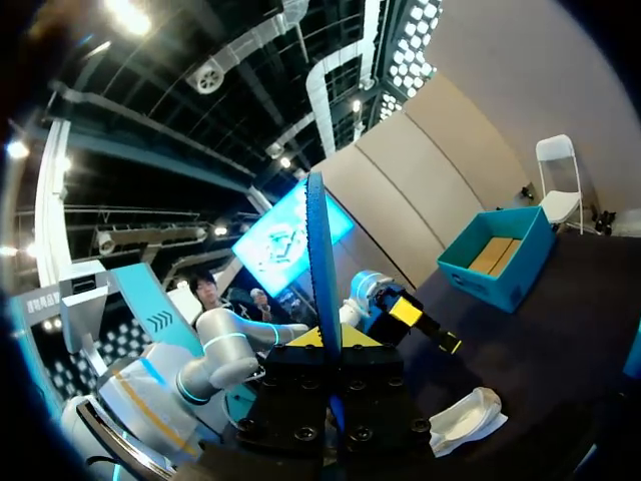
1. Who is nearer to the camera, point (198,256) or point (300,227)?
I'd say point (300,227).
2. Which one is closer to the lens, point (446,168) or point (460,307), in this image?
It's point (460,307).
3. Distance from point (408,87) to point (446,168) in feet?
Looks like 11.7 feet.
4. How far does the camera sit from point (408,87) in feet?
Around 13.0 feet.
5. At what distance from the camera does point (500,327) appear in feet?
I'd say 1.3 feet.
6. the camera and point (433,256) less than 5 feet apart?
no
